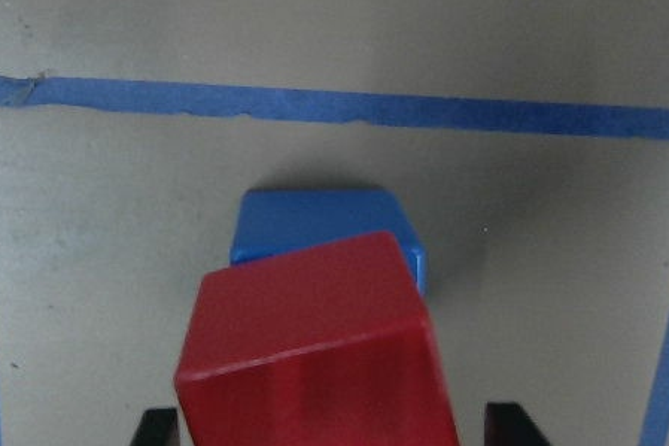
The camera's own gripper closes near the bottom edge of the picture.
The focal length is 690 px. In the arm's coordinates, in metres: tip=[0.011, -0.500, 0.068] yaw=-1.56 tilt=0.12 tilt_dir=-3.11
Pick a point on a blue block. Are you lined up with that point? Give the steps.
Blue block: pixel (280, 220)
Where the gripper would land: (330, 438)
Error right in the picture: about -0.011 m
Error up in the picture: about 0.041 m
Picture right, in the arm's axes = (cos(yaw), sin(yaw)) = (cos(-1.56), sin(-1.56)) = (0.011, -1.000)
Picture up, in the arm's axes = (-sin(yaw), cos(yaw)) = (1.000, 0.011)
Move = error right * picture right + error up * picture up = -0.011 * (0.011, -1.000) + 0.041 * (1.000, 0.011) = (0.041, 0.011) m
New position = tip + move = (0.011, -0.500) + (0.041, 0.011) = (0.052, -0.489) m
Distance to move = sqrt(0.041^2 + 0.011^2) = 0.042 m
Lined up (within 0.02 m)? 0.042 >= 0.02, so no
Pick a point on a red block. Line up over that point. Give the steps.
Red block: pixel (313, 394)
Where the gripper would land: (330, 438)
Error right in the picture: about -0.005 m
Error up in the picture: about 0.025 m
Picture right, in the arm's axes = (cos(yaw), sin(yaw)) = (cos(-1.56), sin(-1.56)) = (0.011, -1.000)
Picture up, in the arm's axes = (-sin(yaw), cos(yaw)) = (1.000, 0.011)
Move = error right * picture right + error up * picture up = -0.005 * (0.011, -1.000) + 0.025 * (1.000, 0.011) = (0.025, 0.005) m
New position = tip + move = (0.011, -0.500) + (0.025, 0.005) = (0.036, -0.495) m
Distance to move = sqrt(0.025^2 + 0.005^2) = 0.025 m
Lined up to begin with (within 0.02 m)? 0.025 >= 0.02, so no
